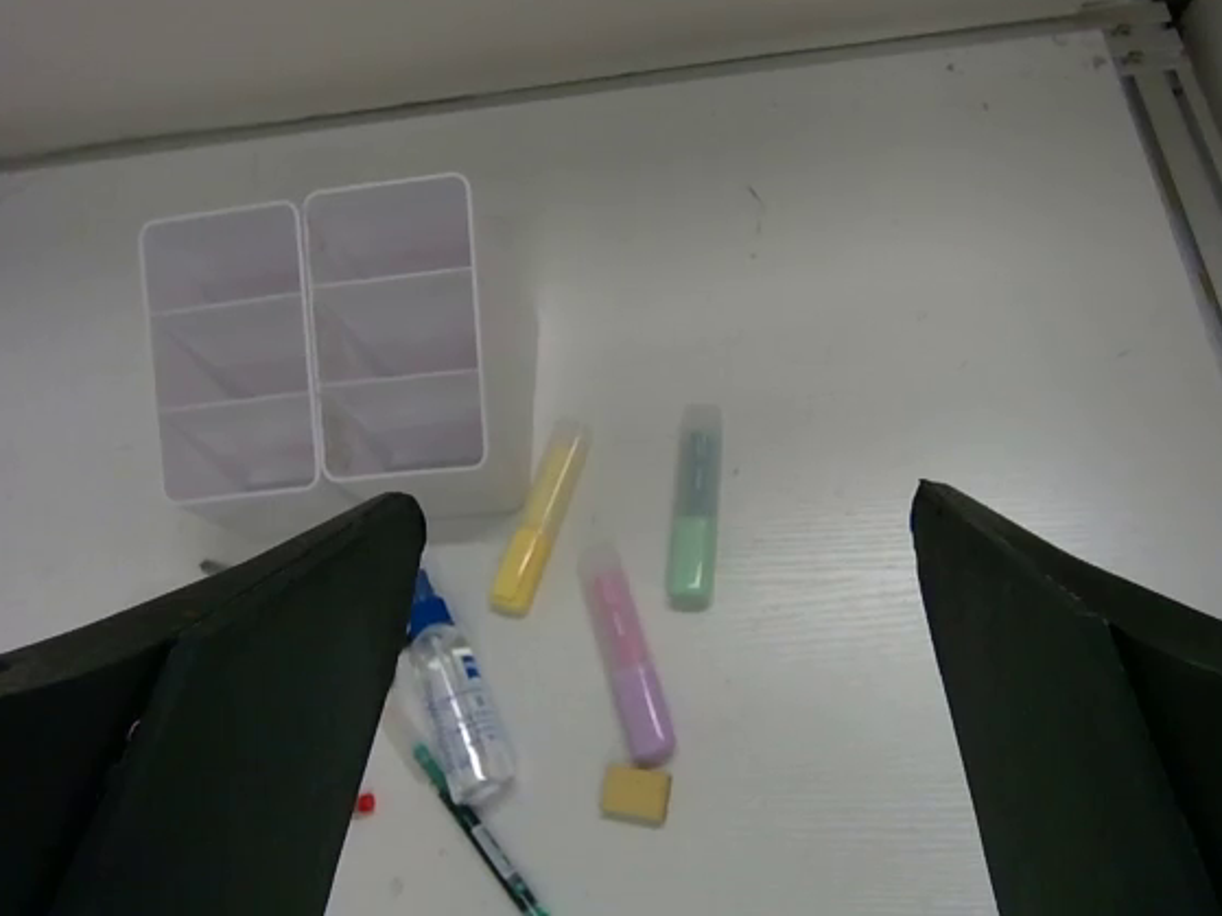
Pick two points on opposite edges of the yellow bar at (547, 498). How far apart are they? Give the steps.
True span ≈ 12.3 cm
Opposite edges: (504, 613), (576, 423)
Span in the image = √((576 − 504)² + (613 − 423)²) = 203 px
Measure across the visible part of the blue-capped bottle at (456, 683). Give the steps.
True span ≈ 3.3 cm
Opposite edges: (422, 695), (480, 675)
Span in the image = √((480 − 422)² + (695 − 675)²) = 61 px
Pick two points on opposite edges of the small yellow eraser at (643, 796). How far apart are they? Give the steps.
True span ≈ 3.4 cm
Opposite edges: (602, 790), (667, 800)
Span in the image = √((667 − 602)² + (800 − 790)²) = 66 px
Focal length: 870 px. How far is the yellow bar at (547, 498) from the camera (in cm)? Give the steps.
Depth = focal length × true span / span in the image = 870 × 12.3 / 203 = 52.7 cm
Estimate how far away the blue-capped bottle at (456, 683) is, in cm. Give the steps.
Depth = focal length × true span / span in the image = 870 × 3.3 / 61 = 47.1 cm
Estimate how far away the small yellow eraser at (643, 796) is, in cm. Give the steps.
Depth = focal length × true span / span in the image = 870 × 3.4 / 66 = 44.8 cm
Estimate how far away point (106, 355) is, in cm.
61.8
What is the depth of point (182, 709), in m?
0.080
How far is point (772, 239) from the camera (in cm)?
58.3
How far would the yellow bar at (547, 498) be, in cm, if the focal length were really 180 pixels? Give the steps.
Depth = focal length × true span / span in the image = 180 × 12.3 / 203 = 10.9 cm
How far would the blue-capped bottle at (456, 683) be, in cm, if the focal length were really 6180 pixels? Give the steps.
Depth = focal length × true span / span in the image = 6180 × 3.3 / 61 = 334.3 cm
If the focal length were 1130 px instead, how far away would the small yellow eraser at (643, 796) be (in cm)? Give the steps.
Depth = focal length × true span / span in the image = 1130 × 3.4 / 66 = 58.2 cm
